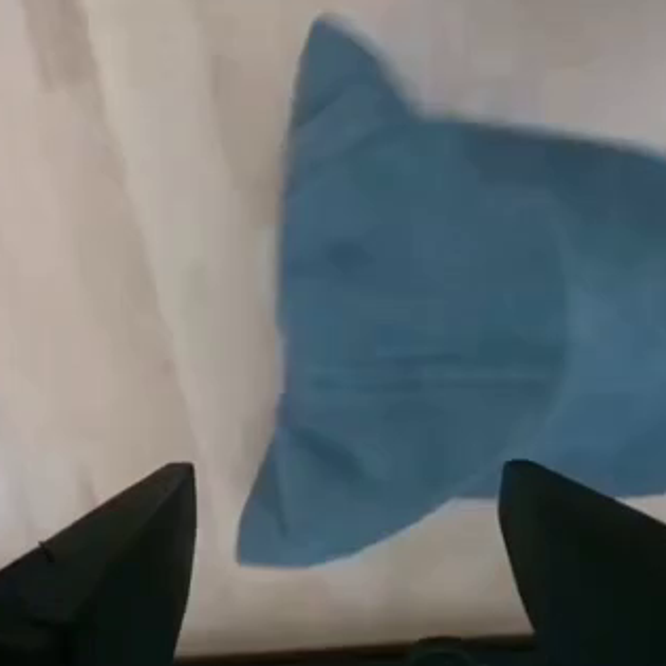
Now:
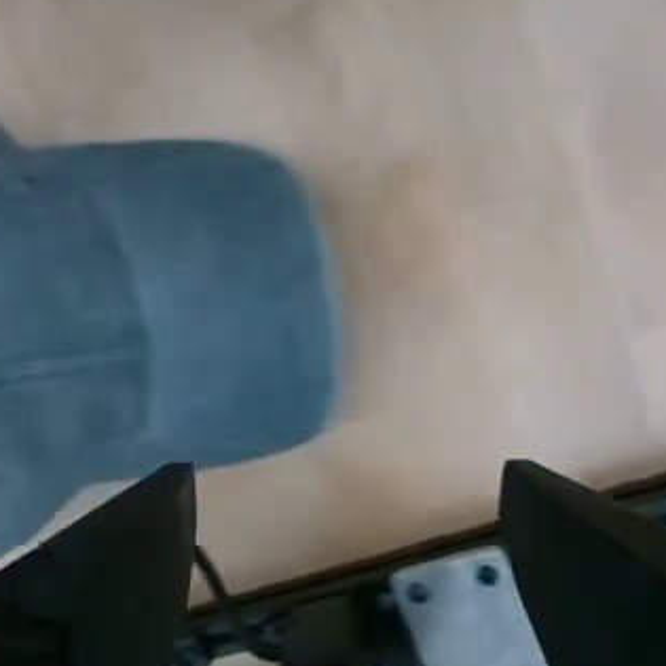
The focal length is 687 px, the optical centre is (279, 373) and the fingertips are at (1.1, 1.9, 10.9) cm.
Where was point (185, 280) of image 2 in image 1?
[625, 308]
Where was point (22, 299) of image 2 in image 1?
[450, 295]
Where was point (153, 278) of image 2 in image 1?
[591, 298]
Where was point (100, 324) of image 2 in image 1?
[526, 341]
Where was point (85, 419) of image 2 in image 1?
[478, 432]
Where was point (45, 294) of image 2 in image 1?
[468, 299]
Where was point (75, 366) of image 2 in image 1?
[482, 379]
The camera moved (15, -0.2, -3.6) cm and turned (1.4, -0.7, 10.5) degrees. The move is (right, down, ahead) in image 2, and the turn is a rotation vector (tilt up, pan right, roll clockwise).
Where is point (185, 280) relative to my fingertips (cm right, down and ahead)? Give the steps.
Match in image 1: (625, 308)
Lens distortion: small
With the camera's turn undone = (625, 308) rotated by (-1.4, 0.7, -10.5) degrees = (618, 262)
Shift in x = 618 − 185 = 433 px
Pixels from centre = 618 − 279 = 339 px
Depth = (focal length × move right − pixels from centre × move ahead) ÷ shift = (687 × 15 − 339 × (-3.6)) ÷ 433 = (10305 − (-1220.4)) ÷ 433 = 11525.4 ÷ 433 = 26.6 cm
Right of the camera = (x − centre x) × depth ÷ focal length = (185 − 279) × 26.6 ÷ 687 = -3.6 cm
Down from the camera = (y − centre y) × depth ÷ focal length = (280 − 373) × 26.6 ÷ 687 = -3.6 cm
From the fingertips = (right, down, depth) − fingertips = (-3.6, -3.6, 26.6) − (1.1, 1.9, 10.9) = (-4.7, -5.5, 15.7) cm
Would the fingertips close on that exact spot? no
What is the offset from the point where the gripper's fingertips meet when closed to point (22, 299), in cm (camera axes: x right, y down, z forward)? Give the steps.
Match in image 1: (450, 295)
Lens distortion: small
With the camera's turn undone = (450, 295) rotated by (-1.4, 0.7, -10.5) degrees = (443, 281)
Shift in x = 443 − 22 = 421 px
Pixels from centre = 443 − 279 = 164 px
Depth = (focal length × move right − pixels from centre × move ahead) ÷ shift = (687 × 15 − 164 × (-3.6)) ÷ 421 = (10305 − (-590.4)) ÷ 421 = 10895.4 ÷ 421 = 25.9 cm
Right of the camera = (x − centre x) × depth ÷ focal length = (22 − 279) × 25.9 ÷ 687 = -9.7 cm
Down from the camera = (y − centre y) × depth ÷ focal length = (299 − 373) × 25.9 ÷ 687 = -2.8 cm
From the fingertips = (right, down, depth) − fingertips = (-9.7, -2.8, 25.9) − (1.1, 1.9, 10.9) = (-10.8, -4.7, 15.0) cm
Would the fingertips close on that exact spot? no
